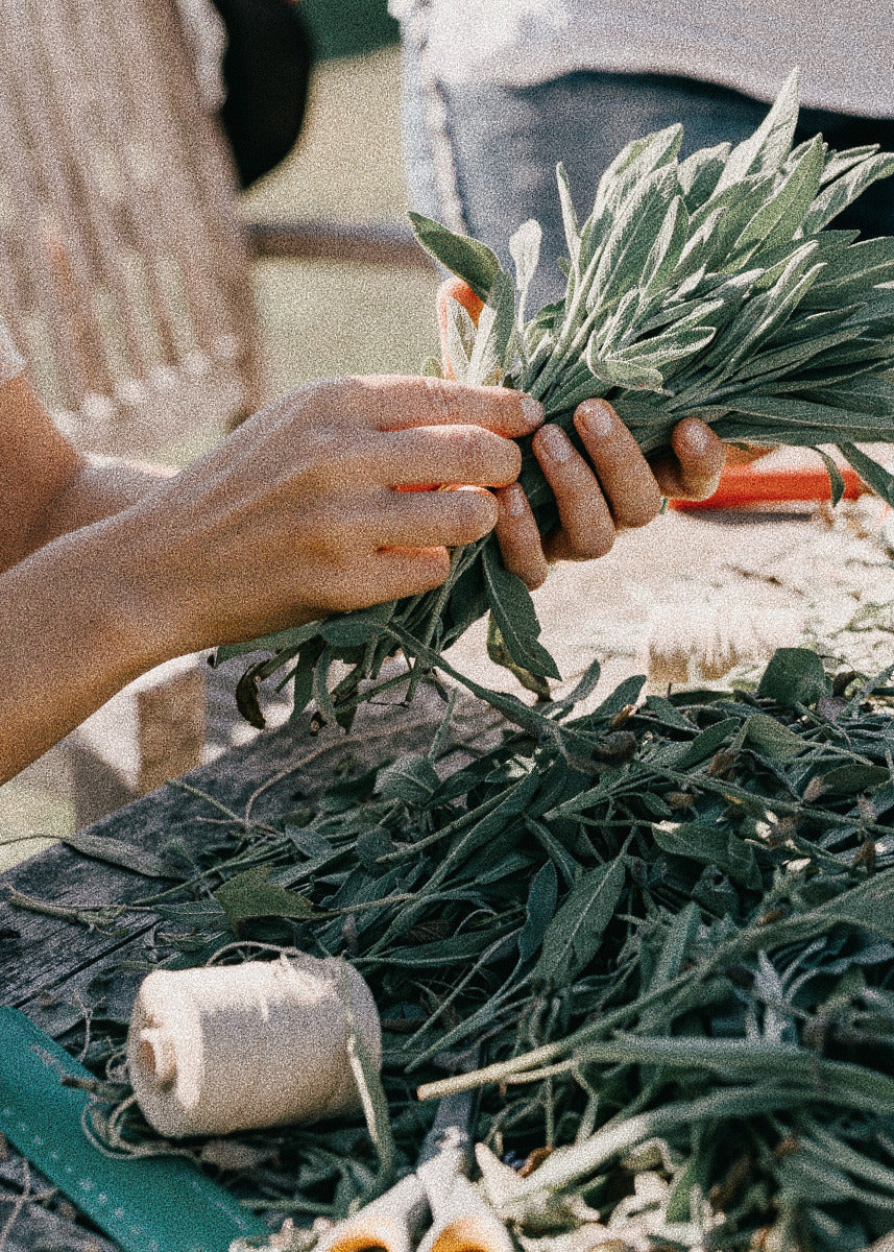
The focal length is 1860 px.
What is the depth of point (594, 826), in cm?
75.2
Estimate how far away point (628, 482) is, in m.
0.765
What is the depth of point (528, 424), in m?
0.748
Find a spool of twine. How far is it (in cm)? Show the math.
Pixel: (248, 1044)
Endpoints: (128, 1064), (379, 1021)
Span in the image = sqrt((379 - 128)^2 + (1064 - 1021)^2) = 255 px
Physical span: about 9.0 cm
Distance = focal length * physical span / span in the image = 1860 * 9.0 / 255 = 65.6 cm
